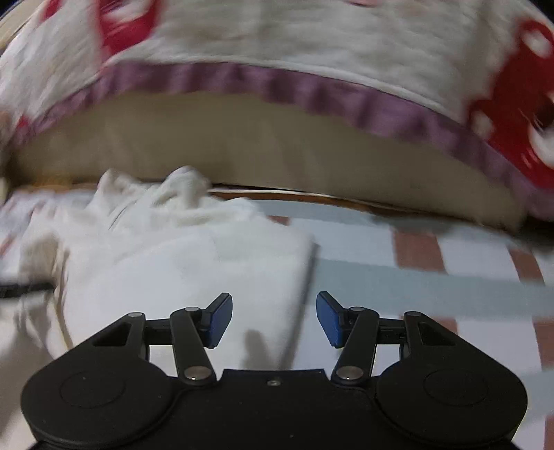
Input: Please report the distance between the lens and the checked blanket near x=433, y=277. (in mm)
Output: About 256 mm.
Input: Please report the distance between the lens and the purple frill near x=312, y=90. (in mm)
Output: About 262 mm.
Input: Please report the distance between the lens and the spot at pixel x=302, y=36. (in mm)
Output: About 224 mm.
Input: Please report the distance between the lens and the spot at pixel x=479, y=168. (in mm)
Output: About 263 mm.
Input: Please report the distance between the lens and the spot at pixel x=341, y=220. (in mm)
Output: About 337 mm.
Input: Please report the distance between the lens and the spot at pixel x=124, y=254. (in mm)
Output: About 288 mm.
